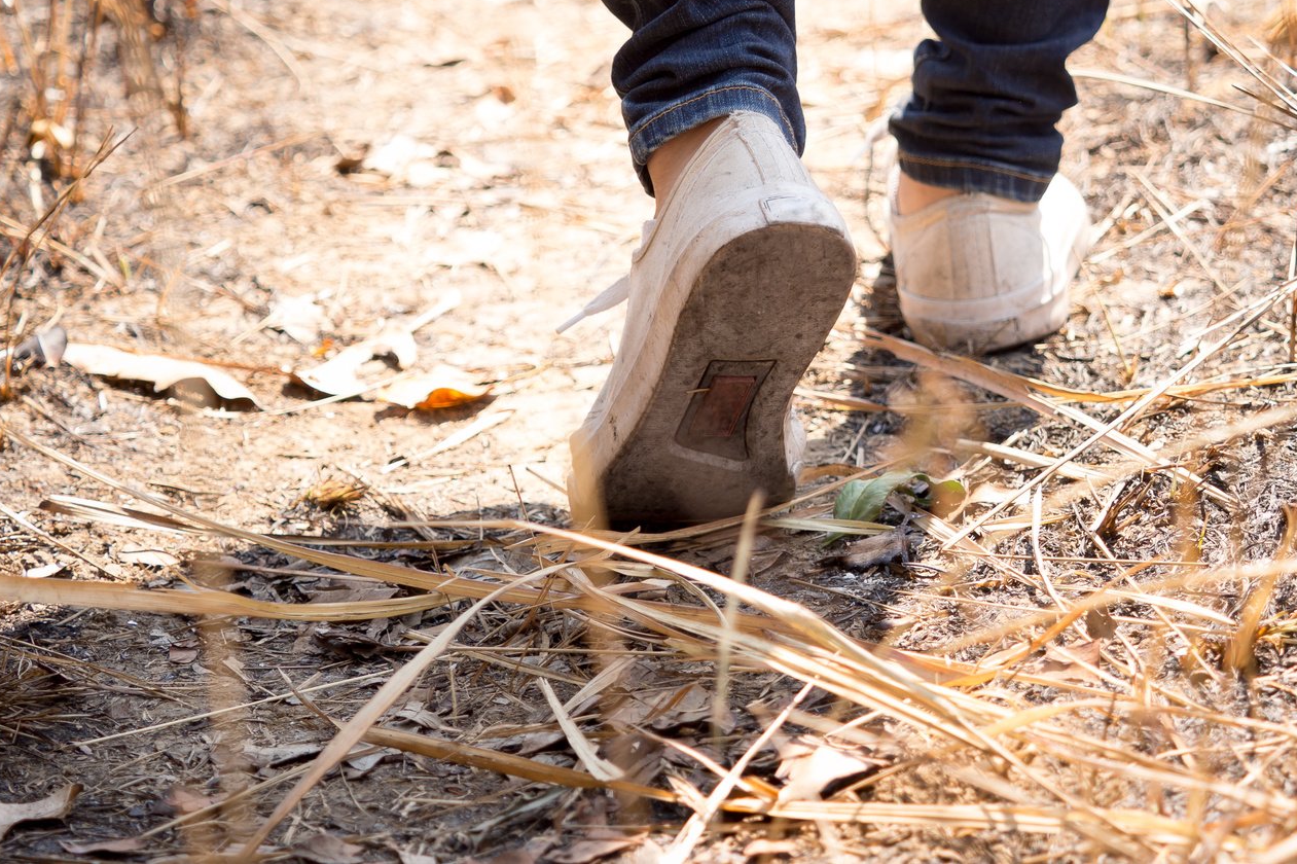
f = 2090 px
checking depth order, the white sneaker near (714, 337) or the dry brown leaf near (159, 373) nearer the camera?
Between the white sneaker near (714, 337) and the dry brown leaf near (159, 373), the one closer to the camera is the white sneaker.
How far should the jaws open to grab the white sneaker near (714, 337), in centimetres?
Edge to edge, the white sneaker near (714, 337) spans 10.0 cm.
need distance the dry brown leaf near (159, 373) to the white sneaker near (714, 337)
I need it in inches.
The vector from the dry brown leaf near (159, 373) to the white sneaker near (714, 337) has a length of 18.3 in.
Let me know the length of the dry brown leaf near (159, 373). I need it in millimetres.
The longest side of the dry brown leaf near (159, 373) is approximately 120 mm.
